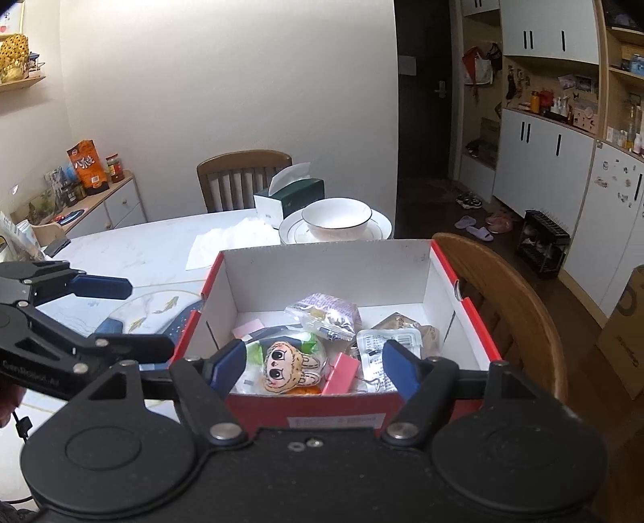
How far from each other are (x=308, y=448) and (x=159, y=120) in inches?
57.77

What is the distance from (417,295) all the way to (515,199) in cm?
215.7

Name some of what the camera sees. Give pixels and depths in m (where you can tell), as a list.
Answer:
- chair (519, 305): 0.386 m
- doll charm (288, 368): 0.280 m
- binder clip (342, 371): 0.294 m
- red cardboard box (402, 257): 0.377 m
- tissue box (290, 198): 0.606 m
- bowl (336, 219)

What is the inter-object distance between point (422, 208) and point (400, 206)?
0.193 meters

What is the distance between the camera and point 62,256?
0.657 m

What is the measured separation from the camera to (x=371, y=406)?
0.207 meters

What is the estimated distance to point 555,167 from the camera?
1.392 metres

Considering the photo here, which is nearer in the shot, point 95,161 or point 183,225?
point 183,225

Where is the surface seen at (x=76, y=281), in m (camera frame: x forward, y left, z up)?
(0.171, 0.178, -0.005)

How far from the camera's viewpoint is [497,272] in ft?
1.449

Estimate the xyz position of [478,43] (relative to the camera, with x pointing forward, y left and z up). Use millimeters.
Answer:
(1903, -1562, 2219)

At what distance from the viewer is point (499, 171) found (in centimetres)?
205.3

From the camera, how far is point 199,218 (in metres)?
0.730

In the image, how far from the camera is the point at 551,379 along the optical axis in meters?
0.266

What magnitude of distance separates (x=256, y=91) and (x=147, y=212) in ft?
2.653

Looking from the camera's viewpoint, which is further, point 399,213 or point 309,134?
point 399,213

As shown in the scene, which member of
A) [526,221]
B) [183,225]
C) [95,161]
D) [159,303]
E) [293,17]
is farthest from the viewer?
[526,221]

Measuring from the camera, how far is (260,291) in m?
0.407
